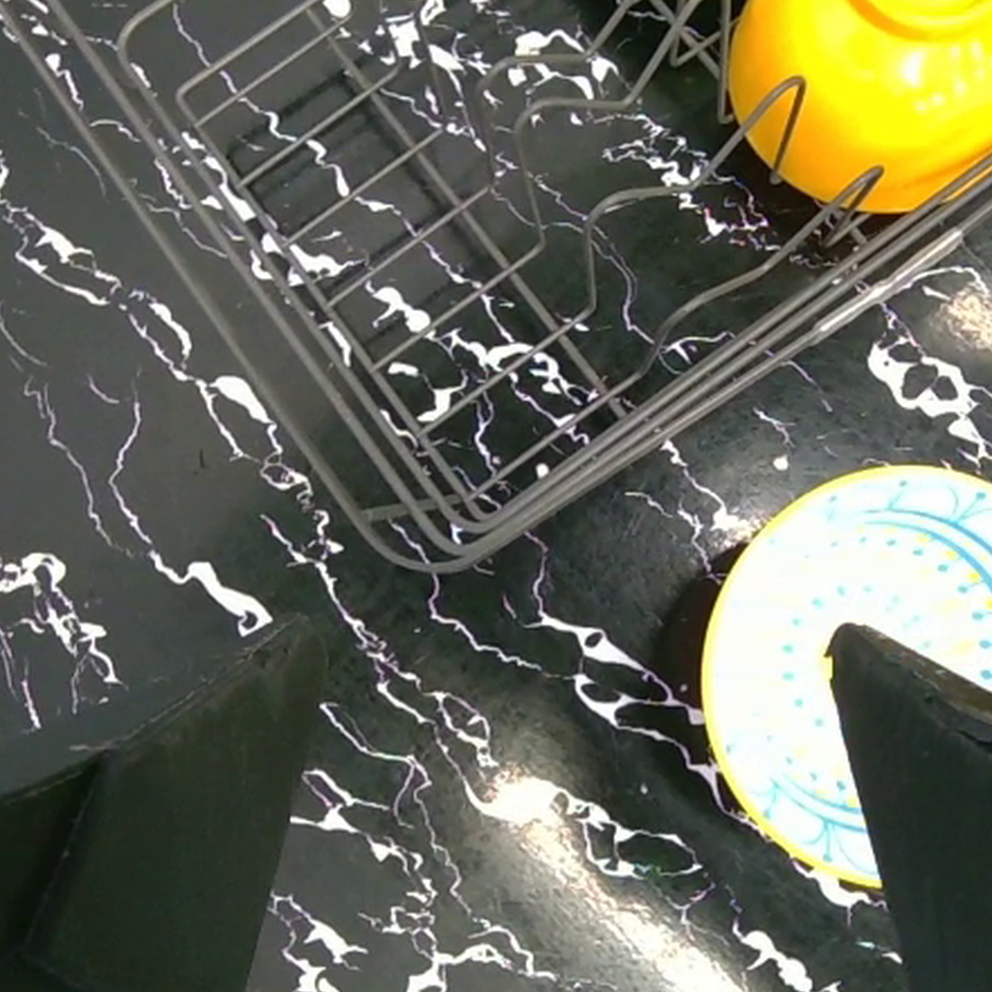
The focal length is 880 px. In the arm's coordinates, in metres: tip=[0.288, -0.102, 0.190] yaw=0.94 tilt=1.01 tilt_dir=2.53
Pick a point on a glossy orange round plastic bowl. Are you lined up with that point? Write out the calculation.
Glossy orange round plastic bowl: at (925, 70)
Going straight down, the gripper lands at: (598, 650)
Gap right in the image ≈ 0.102 m
Gap up in the image ≈ 0.180 m
Image right, in the arm's axes = (cos(yaw), sin(yaw)) = (cos(0.94), sin(0.94)) = (0.590, 0.808)
Image up, in the arm's axes = (-sin(yaw), cos(yaw)) = (-0.808, 0.590)
Move = gap right × image right + gap up × image up = 0.102 × (0.590, 0.808) + 0.180 × (-0.808, 0.590) = (-0.085, 0.189) m
New position = tip + move = (0.288, -0.102) + (-0.085, 0.189) = (0.203, 0.087) m
Distance to move = √((-0.085)² + 0.189²) = 0.207 m
Lined up (within 0.02 m)? 0.207 ≥ 0.02, so no
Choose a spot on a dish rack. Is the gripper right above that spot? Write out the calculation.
Dish rack: at (439, 199)
Going straight down, the gripper lands at: (598, 650)
Gap right in the image ≈ -0.065 m
Gap up in the image ≈ 0.177 m
Image right, in the arm's axes = (cos(yaw), sin(yaw)) = (cos(0.94), sin(0.94)) = (0.590, 0.808)
Image up, in the arm's axes = (-sin(yaw), cos(yaw)) = (-0.808, 0.590)
Move = gap right × image right + gap up × image up = -0.065 × (0.590, 0.808) + 0.177 × (-0.808, 0.590) = (-0.181, 0.052) m
New position = tip + move = (0.288, -0.102) + (-0.181, 0.052) = (0.107, -0.050) m
Distance to move = √((-0.181)² + 0.052²) = 0.188 m
Lined up (within 0.02 m)? 0.188 ≥ 0.02, so no
